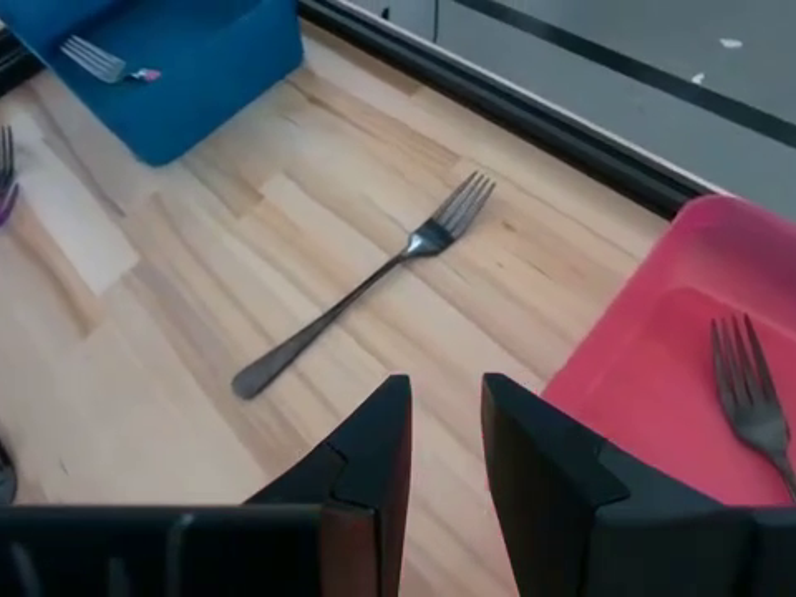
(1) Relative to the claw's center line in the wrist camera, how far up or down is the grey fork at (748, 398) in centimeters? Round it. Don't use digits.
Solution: Down eight centimetres
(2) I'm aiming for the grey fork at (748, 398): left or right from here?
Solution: Right
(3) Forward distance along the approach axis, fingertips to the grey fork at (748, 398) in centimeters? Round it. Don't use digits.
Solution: Fourteen centimetres
